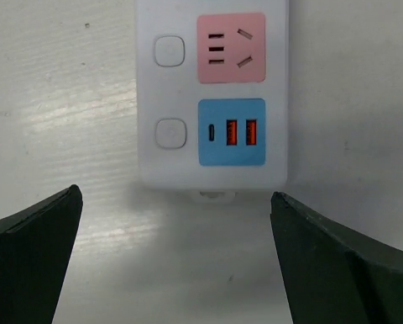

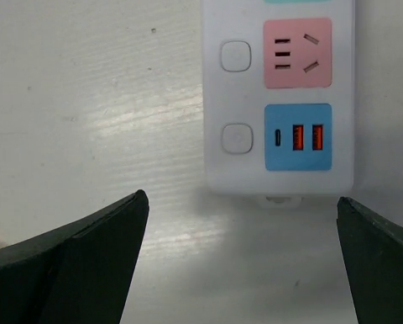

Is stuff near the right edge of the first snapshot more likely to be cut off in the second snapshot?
yes

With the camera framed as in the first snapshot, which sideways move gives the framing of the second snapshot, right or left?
left

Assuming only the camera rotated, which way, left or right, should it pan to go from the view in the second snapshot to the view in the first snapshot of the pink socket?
right

